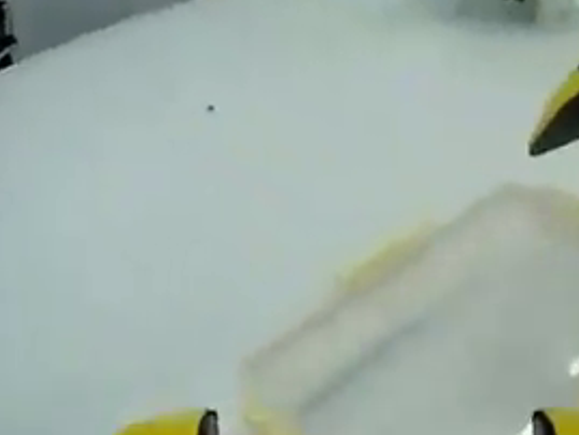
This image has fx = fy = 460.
The depth of the surface at <537, 29> is 60.4 cm.
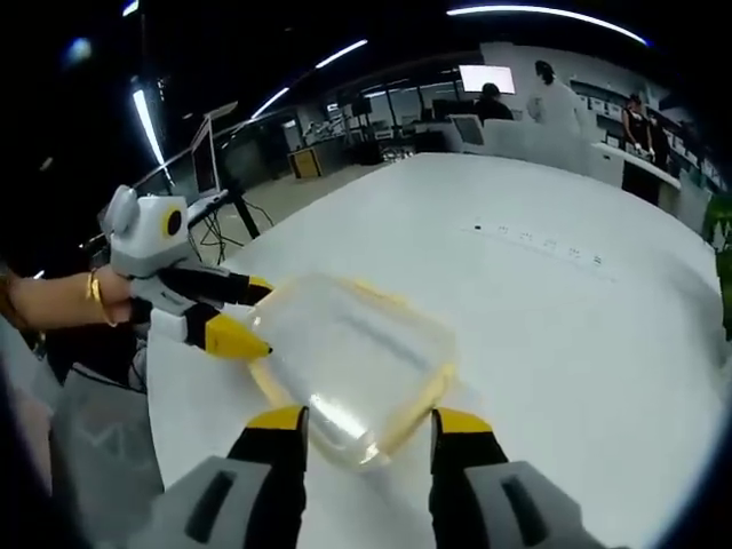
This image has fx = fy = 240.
The depth of the surface at <400, 127> is 344.9 cm.
